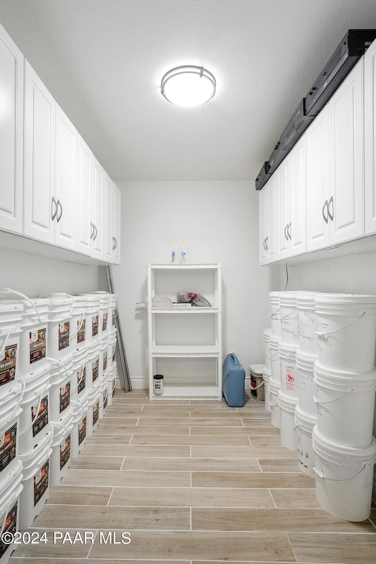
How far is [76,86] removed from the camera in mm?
2180

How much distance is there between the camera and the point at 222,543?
1.57 metres

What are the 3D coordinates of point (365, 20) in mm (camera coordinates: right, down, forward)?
(902, -1333, 1646)

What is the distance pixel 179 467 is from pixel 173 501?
0.35m

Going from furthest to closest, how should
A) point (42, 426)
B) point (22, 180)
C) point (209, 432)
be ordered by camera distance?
point (209, 432), point (42, 426), point (22, 180)

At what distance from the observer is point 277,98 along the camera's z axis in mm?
2326

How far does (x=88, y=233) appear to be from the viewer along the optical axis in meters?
2.54

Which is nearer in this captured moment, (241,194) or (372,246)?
(372,246)

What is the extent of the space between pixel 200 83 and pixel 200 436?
8.65ft

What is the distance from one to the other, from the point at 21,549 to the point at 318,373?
1722mm

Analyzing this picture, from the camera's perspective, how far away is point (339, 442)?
1.71m

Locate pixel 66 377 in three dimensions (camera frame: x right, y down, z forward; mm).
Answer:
(-783, 614, 2076)

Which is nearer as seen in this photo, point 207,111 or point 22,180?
point 22,180

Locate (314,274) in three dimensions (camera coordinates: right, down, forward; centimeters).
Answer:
(116, -7, 298)

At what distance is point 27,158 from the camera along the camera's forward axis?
5.04 ft

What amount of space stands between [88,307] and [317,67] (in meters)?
2.30

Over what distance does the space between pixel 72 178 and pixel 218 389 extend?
8.55 feet

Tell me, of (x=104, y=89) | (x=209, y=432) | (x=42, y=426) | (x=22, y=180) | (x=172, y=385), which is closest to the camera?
(x=22, y=180)

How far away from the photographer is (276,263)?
3252 millimetres

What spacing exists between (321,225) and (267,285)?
6.96 feet

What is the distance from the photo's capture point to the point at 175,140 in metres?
2.93

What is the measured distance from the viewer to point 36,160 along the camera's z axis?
1640mm

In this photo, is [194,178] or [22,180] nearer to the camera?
[22,180]
